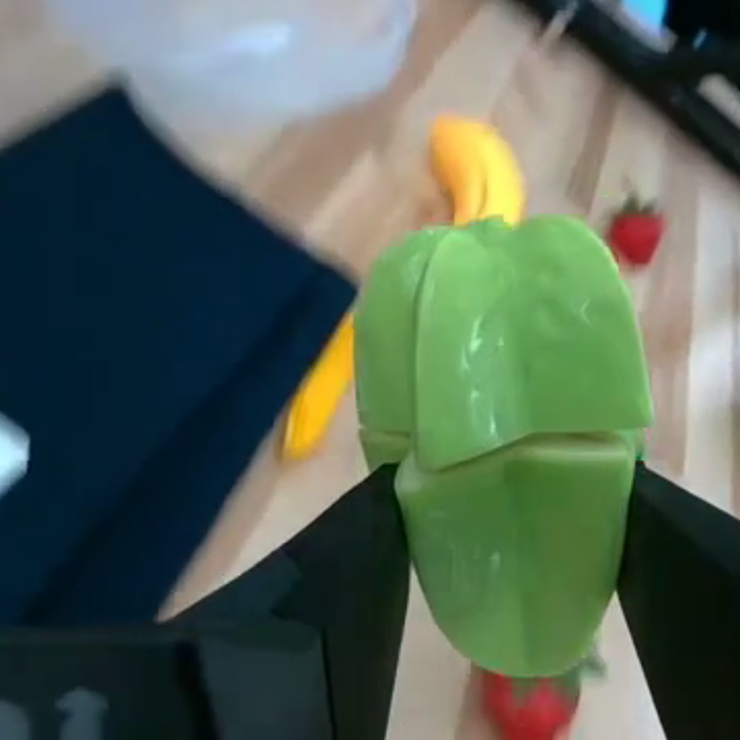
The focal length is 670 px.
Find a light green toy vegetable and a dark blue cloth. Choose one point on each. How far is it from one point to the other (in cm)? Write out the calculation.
Light green toy vegetable: pixel (504, 401), depth ~ 9.3 cm
Dark blue cloth: pixel (70, 278), depth ~ 20.8 cm
Gap across the image ~ 13.0 cm
Depth gap = 20.8 - 9.3 = 11.5 cm
Distance = sqrt(gap across the image**2 + depth gap**2) = sqrt(13.0**2 + 11.5**2) = 17.4 cm
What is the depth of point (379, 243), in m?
0.31
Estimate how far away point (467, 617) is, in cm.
10.1
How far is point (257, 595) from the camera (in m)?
0.06
